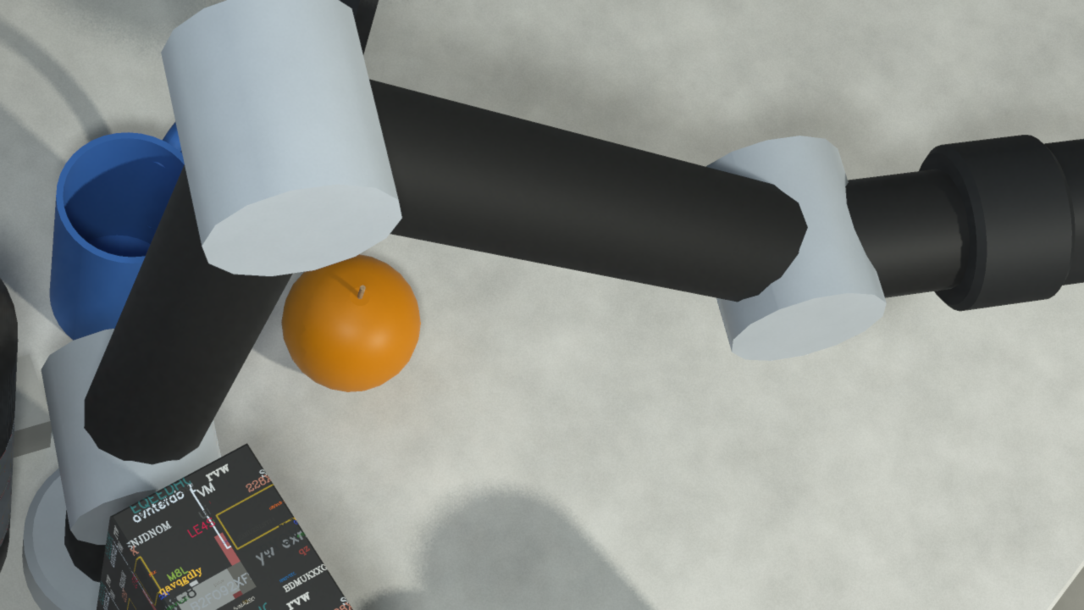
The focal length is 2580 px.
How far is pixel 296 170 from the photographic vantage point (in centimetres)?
79.3

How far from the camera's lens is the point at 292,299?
1.21 meters

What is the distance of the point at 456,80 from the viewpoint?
133.1 centimetres

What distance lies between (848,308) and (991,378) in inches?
12.42

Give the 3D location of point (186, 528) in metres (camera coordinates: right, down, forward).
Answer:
(-0.124, 0.078, 0.899)

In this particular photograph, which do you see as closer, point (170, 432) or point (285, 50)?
point (285, 50)

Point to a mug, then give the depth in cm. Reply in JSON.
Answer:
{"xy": [112, 219], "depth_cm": 123.6}

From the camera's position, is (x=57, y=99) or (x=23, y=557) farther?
(x=57, y=99)

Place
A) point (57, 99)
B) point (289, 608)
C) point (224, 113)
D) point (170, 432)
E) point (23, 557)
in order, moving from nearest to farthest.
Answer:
1. point (224, 113)
2. point (289, 608)
3. point (170, 432)
4. point (23, 557)
5. point (57, 99)

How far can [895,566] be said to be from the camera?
1.27 meters

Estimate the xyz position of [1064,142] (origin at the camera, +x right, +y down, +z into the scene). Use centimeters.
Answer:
(21.7, -6.7, 107.5)

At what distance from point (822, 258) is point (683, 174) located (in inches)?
3.22

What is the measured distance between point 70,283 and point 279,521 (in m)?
0.31

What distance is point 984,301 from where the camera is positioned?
105.5 cm

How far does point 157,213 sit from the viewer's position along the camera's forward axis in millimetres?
1223

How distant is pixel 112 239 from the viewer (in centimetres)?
125.2

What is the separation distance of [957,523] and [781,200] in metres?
0.33

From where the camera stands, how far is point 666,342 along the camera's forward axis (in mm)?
1293
